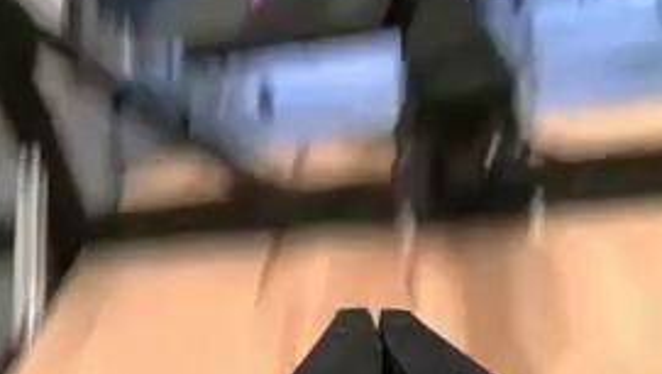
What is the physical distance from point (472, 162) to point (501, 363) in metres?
0.19

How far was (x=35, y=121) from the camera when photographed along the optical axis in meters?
0.67

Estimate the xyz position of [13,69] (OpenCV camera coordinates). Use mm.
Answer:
(-263, -97, 644)

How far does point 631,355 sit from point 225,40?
705 mm

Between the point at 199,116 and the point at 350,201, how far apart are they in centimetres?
15.4

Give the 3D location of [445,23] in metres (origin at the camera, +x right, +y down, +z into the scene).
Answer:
(0.091, -0.130, 0.631)

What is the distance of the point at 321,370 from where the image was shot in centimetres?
8.2

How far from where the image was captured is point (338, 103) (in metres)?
2.88

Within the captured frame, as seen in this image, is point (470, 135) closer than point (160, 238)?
Yes

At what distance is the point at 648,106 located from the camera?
779mm

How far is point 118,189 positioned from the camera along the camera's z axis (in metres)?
0.82

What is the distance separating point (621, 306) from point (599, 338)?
1.45 inches

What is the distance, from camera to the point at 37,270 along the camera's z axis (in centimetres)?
67.9

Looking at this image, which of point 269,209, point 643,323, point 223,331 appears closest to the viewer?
point 643,323

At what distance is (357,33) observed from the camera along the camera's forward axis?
1019 millimetres

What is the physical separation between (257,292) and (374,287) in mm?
98

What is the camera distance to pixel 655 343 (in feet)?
1.69

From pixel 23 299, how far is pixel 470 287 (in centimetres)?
37.6

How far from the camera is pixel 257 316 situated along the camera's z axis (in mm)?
617

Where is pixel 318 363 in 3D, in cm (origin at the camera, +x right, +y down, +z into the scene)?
(-0.1, 1.9, 8.4)

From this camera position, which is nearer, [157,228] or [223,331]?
[223,331]

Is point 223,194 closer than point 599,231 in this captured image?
No

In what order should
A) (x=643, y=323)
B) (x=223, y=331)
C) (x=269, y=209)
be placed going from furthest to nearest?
(x=269, y=209), (x=223, y=331), (x=643, y=323)
